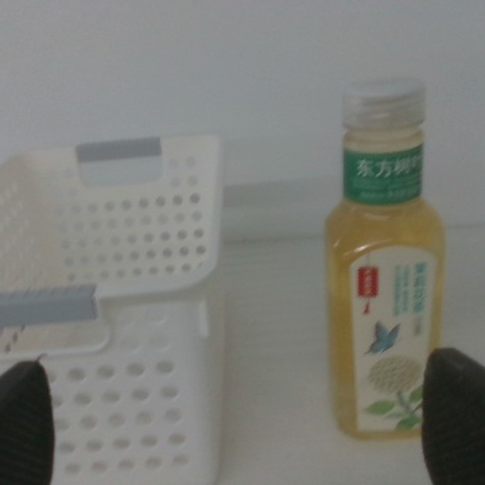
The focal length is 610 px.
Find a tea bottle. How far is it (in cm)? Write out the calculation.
Position in the image: (384, 270)
Edge pixels: (326, 259), (443, 259)
Apparent span = 443 - 326 = 117 px
Actual span ~ 5.9 cm
Distance = focal length * actual span / apparent span = 610 * 5.9 / 117 = 30.8 cm
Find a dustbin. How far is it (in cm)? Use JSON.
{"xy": [57, 317], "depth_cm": 27.2}
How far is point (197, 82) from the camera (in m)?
0.57
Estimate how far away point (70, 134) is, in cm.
59.4
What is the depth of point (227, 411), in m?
0.41
